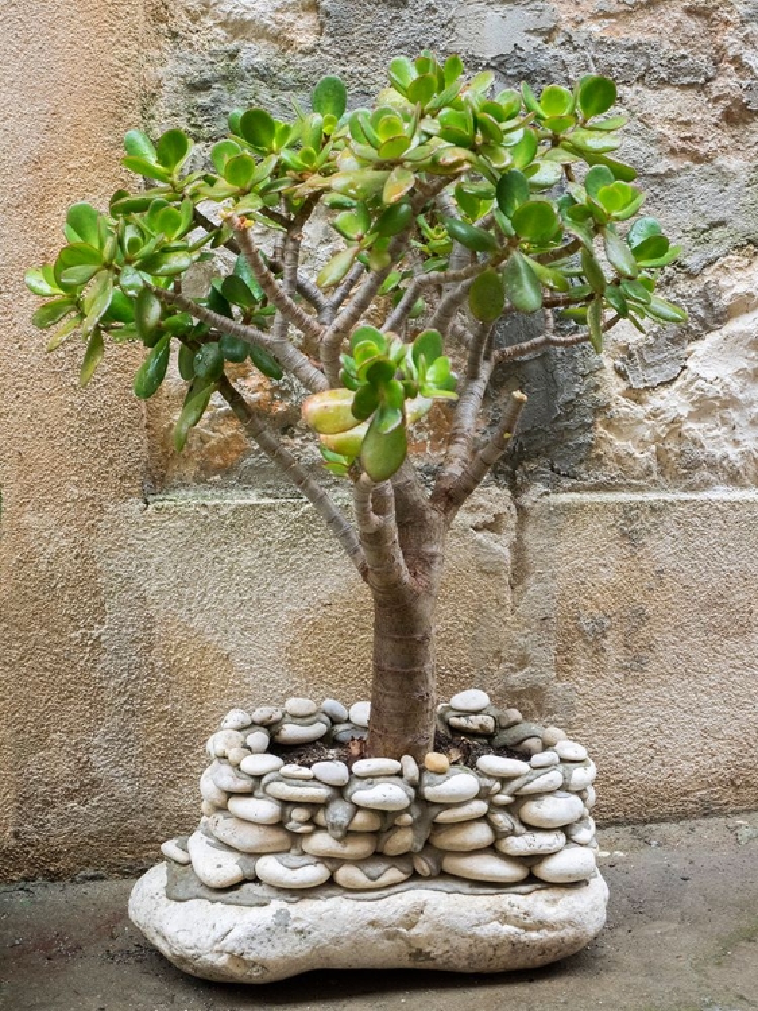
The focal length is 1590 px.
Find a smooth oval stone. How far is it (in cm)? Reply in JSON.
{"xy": [486, 867], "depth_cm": 141.5}
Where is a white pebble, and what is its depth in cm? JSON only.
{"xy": [567, 866], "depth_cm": 142.0}
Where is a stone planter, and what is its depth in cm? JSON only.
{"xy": [381, 848], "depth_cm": 141.2}
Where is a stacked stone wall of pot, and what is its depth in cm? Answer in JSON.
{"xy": [389, 802], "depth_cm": 138.2}
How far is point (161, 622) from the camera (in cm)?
164.9
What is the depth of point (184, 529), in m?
1.651
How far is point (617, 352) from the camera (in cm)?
178.6
